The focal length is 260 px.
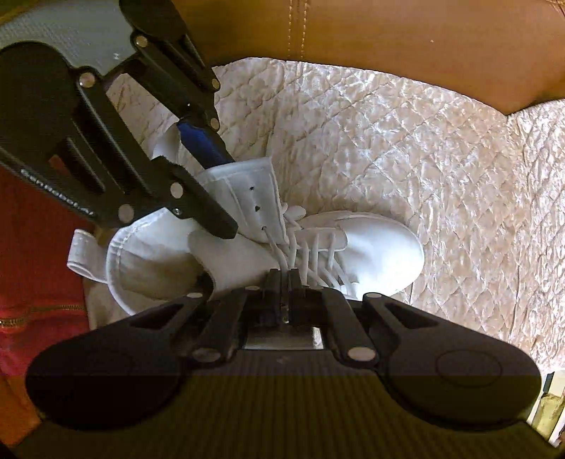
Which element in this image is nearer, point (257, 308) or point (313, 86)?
point (257, 308)

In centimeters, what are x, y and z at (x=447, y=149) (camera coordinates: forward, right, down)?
(34.7, 25.4, -12.0)

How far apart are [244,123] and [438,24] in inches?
13.56

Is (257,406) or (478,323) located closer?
(257,406)

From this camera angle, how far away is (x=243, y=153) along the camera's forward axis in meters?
0.338

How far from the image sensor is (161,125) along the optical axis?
31.7cm

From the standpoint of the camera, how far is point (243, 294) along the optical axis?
3.76 inches

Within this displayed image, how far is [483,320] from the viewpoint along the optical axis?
318mm

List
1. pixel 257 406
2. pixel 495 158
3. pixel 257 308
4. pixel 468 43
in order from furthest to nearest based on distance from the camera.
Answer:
1. pixel 495 158
2. pixel 468 43
3. pixel 257 308
4. pixel 257 406

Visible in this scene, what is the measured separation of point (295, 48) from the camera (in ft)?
1.128

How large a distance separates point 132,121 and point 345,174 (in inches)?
12.23

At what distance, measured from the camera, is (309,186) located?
1.090 feet

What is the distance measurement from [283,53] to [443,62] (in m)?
0.268

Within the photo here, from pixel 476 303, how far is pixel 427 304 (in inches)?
4.01

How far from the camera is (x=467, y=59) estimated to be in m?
0.298

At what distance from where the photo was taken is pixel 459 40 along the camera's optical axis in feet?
0.897

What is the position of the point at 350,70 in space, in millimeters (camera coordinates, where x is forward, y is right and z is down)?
(360, 101, -247)
